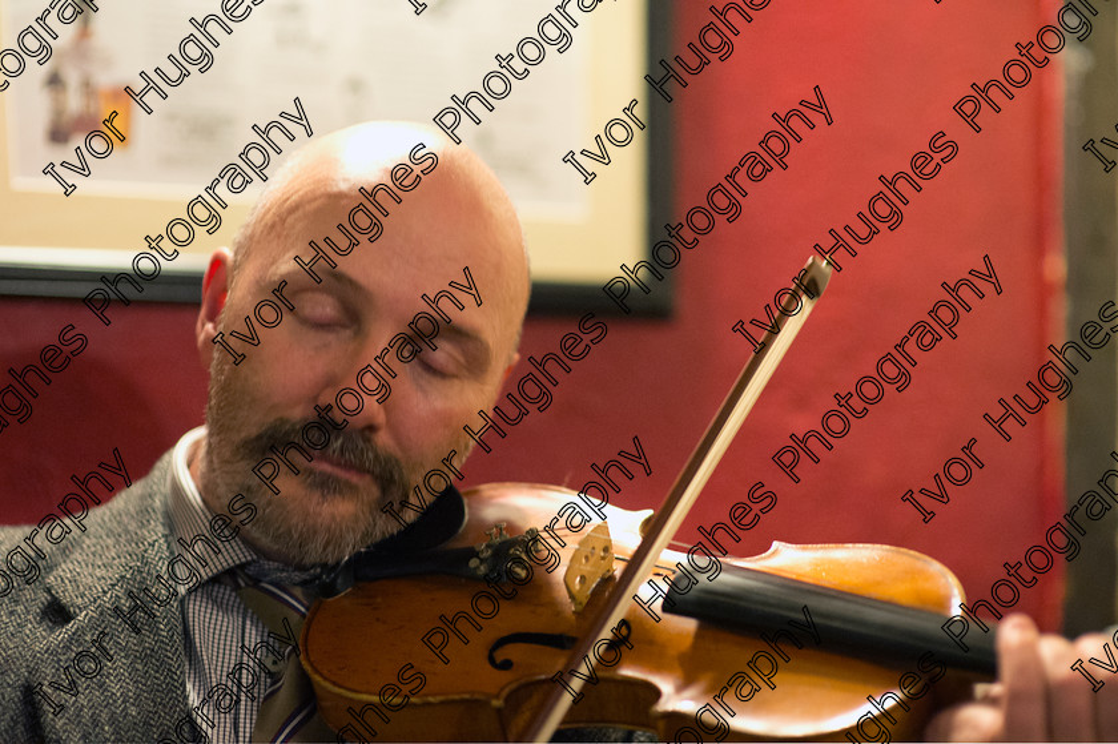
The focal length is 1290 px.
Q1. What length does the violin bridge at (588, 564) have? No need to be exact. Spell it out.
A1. four centimetres

